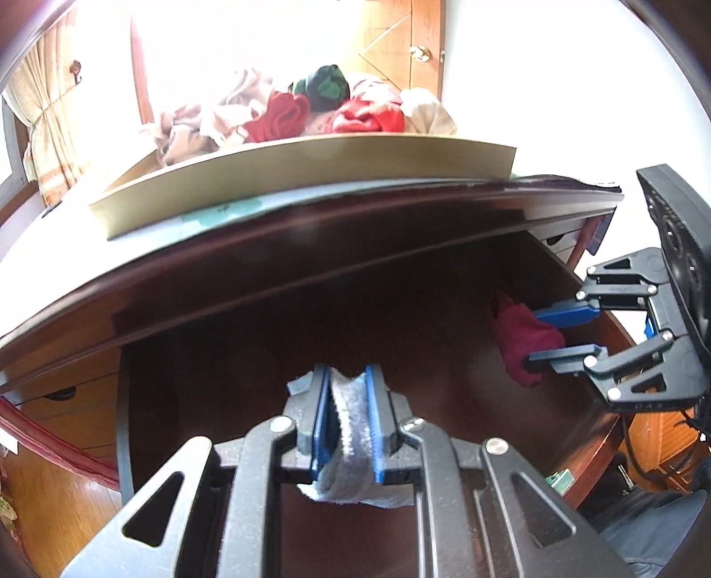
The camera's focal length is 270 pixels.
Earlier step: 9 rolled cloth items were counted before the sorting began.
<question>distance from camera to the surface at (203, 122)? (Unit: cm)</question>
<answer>16.6</answer>
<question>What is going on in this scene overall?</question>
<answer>Two black grippers with blue pads each hold a piece of fabric, one grey and one maroon, at a dark open drawer. Above it, a shallow tan tray holds bundled cloth items in red, green, pink and cream. A door and a tied-back curtain are visible in the background.</answer>
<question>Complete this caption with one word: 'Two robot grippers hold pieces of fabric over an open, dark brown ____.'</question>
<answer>Drawer</answer>
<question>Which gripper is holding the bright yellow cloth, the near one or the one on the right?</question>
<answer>Neither; the cloths held are grey and maroon.</answer>
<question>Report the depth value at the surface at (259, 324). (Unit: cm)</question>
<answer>27.9</answer>
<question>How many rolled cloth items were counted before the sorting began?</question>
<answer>9 items</answer>
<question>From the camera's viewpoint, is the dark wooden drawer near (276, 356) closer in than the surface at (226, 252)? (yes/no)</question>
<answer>No</answer>
